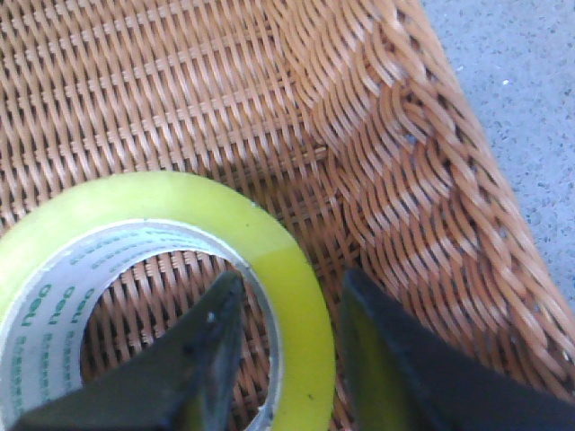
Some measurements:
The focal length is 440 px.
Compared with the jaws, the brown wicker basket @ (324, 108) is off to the right.
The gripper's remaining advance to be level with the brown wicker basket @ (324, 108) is 9 cm.
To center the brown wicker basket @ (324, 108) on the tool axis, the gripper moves 2 cm right and 4 cm up.
